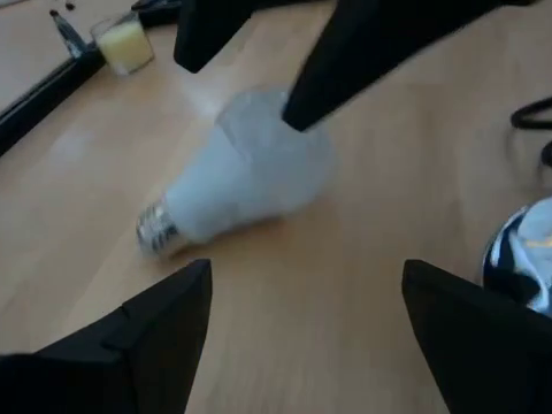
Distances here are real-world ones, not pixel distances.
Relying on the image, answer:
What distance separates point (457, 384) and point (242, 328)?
8.7 centimetres

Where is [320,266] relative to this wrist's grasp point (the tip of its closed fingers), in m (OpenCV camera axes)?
(0.010, 0.005, 0.052)

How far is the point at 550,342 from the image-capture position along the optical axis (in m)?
0.061

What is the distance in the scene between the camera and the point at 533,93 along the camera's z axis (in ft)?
0.706

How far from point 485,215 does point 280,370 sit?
0.358 ft

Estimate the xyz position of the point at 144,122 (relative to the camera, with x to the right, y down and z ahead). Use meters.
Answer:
(-0.105, -0.067, 0.295)

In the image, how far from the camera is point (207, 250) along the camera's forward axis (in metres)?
0.183

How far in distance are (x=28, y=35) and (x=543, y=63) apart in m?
0.699

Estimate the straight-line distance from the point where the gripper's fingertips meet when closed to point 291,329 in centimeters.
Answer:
4.4

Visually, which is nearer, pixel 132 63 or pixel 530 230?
pixel 530 230

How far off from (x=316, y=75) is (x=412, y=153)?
0.110 m

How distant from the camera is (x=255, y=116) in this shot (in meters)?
0.168

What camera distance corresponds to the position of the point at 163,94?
0.325 metres

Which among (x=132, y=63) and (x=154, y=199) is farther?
(x=132, y=63)

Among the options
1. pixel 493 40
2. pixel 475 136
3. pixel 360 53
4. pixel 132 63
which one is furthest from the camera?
pixel 132 63

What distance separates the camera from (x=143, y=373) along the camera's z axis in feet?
0.207

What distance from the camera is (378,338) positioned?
0.134 m

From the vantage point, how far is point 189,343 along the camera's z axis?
0.085 meters

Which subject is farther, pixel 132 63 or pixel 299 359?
pixel 132 63

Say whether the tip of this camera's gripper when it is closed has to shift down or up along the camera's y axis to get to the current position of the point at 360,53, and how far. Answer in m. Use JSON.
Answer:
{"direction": "up", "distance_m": 0.065}

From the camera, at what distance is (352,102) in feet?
0.817

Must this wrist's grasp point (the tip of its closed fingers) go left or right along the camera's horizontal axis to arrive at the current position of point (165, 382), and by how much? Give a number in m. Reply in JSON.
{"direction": "left", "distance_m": 0.031}

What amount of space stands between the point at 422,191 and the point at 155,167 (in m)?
0.165

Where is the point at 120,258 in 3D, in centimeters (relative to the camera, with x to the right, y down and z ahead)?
(-8.1, 2.7, 19.2)

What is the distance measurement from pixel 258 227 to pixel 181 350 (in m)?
0.109

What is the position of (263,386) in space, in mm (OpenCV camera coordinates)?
(-4, 64, 130)

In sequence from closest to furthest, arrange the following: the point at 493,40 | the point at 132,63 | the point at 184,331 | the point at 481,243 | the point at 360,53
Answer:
the point at 184,331 → the point at 360,53 → the point at 481,243 → the point at 493,40 → the point at 132,63
